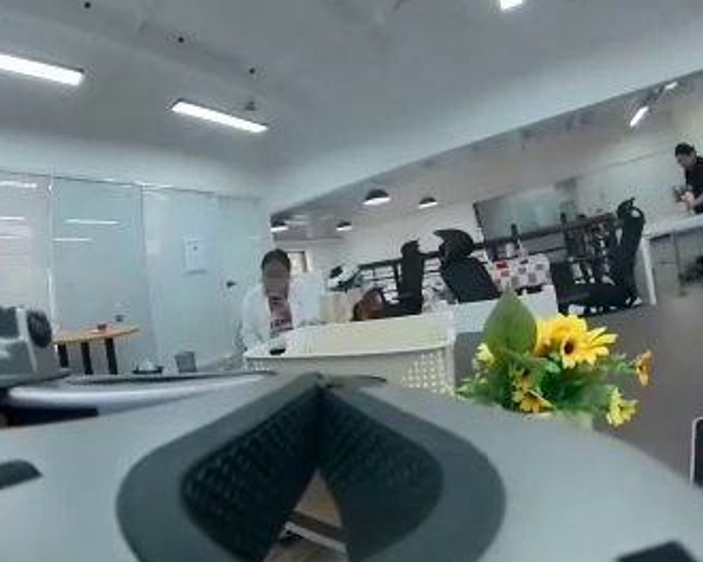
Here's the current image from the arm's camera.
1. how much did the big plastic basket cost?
i can't tell its price from the photo.
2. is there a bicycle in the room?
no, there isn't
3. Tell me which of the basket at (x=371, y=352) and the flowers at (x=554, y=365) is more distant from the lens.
The basket
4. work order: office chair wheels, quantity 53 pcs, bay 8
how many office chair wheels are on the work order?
the work order lists 53 pcs.
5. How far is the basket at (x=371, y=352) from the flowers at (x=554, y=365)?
25 centimetres
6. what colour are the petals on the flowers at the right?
mostly yellow
